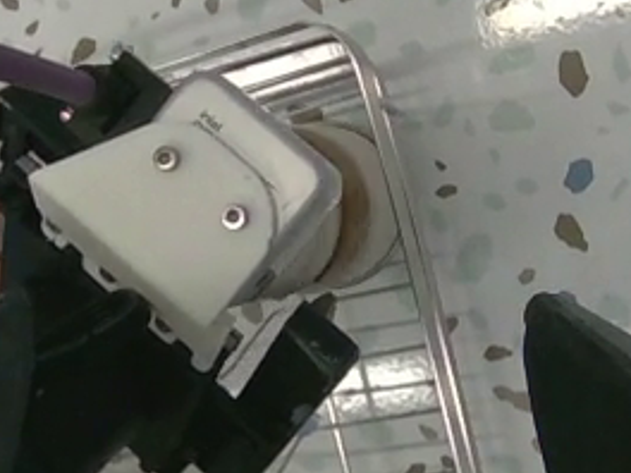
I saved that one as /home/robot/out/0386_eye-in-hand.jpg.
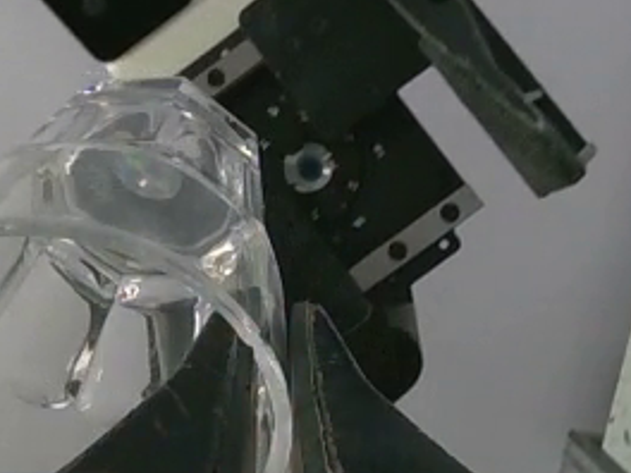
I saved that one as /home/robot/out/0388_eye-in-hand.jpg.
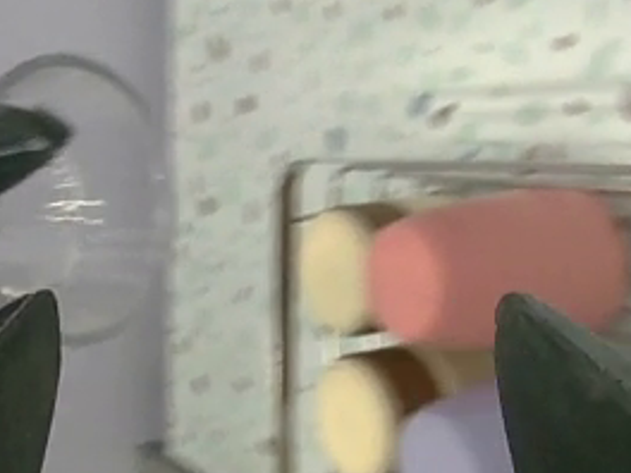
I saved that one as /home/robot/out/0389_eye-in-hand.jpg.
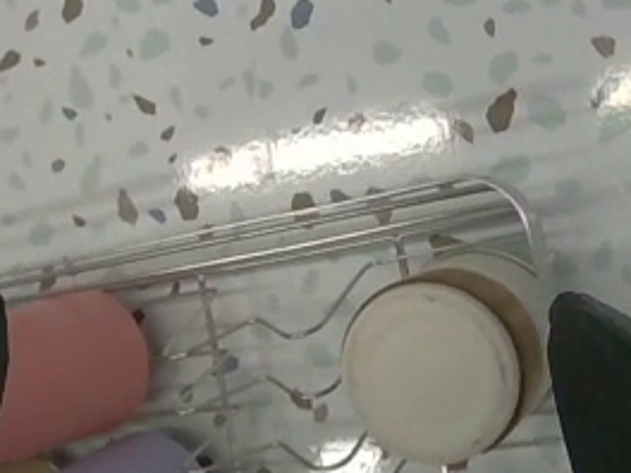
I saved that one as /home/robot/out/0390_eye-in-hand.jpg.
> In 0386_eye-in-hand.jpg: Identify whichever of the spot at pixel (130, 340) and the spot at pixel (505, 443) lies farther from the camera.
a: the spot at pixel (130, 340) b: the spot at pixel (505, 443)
b
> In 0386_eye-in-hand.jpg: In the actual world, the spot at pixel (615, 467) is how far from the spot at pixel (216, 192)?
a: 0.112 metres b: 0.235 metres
a
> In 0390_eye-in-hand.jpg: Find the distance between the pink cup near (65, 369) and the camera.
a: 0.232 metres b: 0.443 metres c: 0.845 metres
b
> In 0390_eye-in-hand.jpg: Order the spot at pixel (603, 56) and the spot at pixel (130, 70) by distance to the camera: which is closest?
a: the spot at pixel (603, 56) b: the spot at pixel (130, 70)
a
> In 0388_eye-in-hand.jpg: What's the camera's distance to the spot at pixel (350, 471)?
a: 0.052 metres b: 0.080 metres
b
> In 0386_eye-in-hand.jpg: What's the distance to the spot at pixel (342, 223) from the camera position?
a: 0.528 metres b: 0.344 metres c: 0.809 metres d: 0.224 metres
b
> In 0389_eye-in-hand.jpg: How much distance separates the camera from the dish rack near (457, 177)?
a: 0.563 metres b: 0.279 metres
a
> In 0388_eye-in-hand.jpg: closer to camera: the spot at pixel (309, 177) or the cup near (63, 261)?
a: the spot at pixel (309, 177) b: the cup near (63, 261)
b
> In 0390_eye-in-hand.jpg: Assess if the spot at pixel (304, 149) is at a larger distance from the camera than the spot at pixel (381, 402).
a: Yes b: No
a
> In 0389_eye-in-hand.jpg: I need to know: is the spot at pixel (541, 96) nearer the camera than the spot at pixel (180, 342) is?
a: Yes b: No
a
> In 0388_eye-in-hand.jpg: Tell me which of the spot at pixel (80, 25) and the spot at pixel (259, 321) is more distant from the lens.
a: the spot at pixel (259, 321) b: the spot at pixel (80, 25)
b
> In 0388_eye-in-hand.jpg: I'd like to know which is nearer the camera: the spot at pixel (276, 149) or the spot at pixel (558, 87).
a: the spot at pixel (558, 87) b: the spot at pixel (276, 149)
b
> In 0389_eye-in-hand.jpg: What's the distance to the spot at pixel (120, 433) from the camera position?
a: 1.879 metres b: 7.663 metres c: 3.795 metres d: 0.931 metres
d
